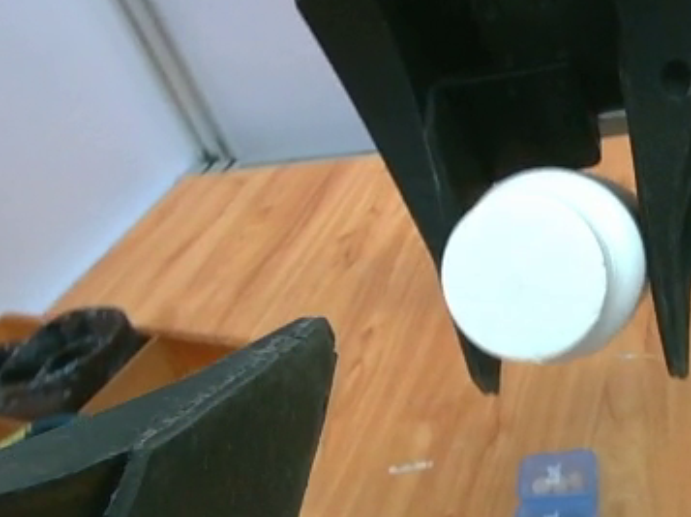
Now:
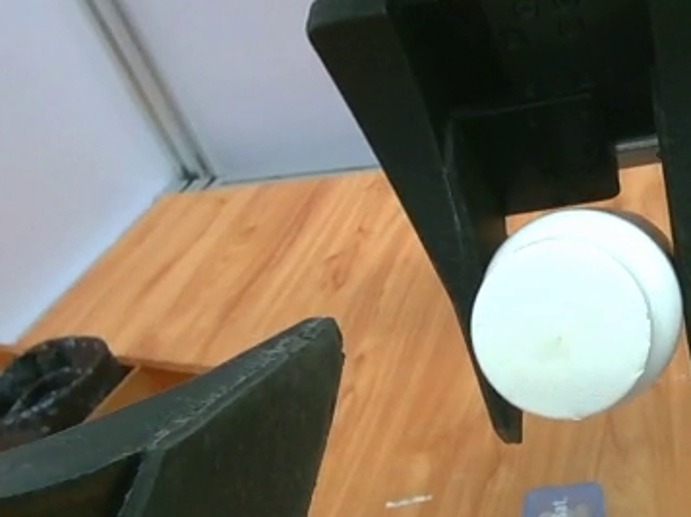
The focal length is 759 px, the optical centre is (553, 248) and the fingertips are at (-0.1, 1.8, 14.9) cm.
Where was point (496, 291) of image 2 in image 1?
[465, 242]
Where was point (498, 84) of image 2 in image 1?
[479, 54]
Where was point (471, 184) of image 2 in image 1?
[453, 149]
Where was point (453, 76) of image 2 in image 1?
[438, 45]
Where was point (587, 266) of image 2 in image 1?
[551, 216]
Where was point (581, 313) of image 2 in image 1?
[545, 260]
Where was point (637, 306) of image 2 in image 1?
[594, 255]
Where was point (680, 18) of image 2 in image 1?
out of view
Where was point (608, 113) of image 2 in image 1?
[586, 82]
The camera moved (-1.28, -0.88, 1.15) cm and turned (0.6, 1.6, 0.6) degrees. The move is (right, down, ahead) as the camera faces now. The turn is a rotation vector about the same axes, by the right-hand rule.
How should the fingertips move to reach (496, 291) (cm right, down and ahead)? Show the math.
Same point in image 1: (465, 242)
Lens distortion: small
Without the rotation = (465, 242) rotated by (-0.6, -1.6, -0.6) degrees = (443, 251)
Shift in x = 443 - 496 = -53 px
Pixels from centre = 443 - 553 = -110 px
Depth = (focal length · move right - pixels from centre · move ahead) / shift = (759 · (-1.28) - (-110) · 1.15) / (-53) = (-971.52 - (-126.5)) / (-53) = -845.02 / (-53) = 15.9 cm
Right of the camera = (x - centre x) · depth / focal length = (496 - 553) · 15.9 / 759 = -1.2 cm
Down from the camera = (y - centre y) · depth / focal length = (291 - 248) · 15.9 / 759 = 0.9 cm
From the fingertips = (right, down, depth) - fingertips = (-1.2, 0.9, 15.9) - (-0.1, 1.8, 14.9) = (-1.1, -0.9, 1.0) cm
Would the fingertips close on that exact spot? maybe
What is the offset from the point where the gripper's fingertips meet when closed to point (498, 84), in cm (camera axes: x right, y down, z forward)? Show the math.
Same point in image 1: (479, 54)
Lens distortion: small
Without the rotation = (479, 54) rotated by (-0.6, -1.6, -0.6) degrees = (456, 63)
Shift in x = 456 - 498 = -42 px
Pixels from centre = 456 - 553 = -97 px
Depth = (focal length · move right - pixels from centre · move ahead) / shift = (759 · (-1.28) - (-97) · 1.15) / (-42) = (-971.52 - (-111.55)) / (-42) = -859.97 / (-42) = 20.5 cm
Right of the camera = (x - centre x) · depth / focal length = (498 - 553) · 20.5 / 759 = -1.5 cm
Down from the camera = (y - centre y) · depth / focal length = (84 - 248) · 20.5 / 759 = -4.4 cm
From the fingertips = (right, down, depth) - fingertips = (-1.5, -4.4, 20.5) - (-0.1, 1.8, 14.9) = (-1.4, -6.2, 5.6) cm
Would the fingertips close on that exact spot? no
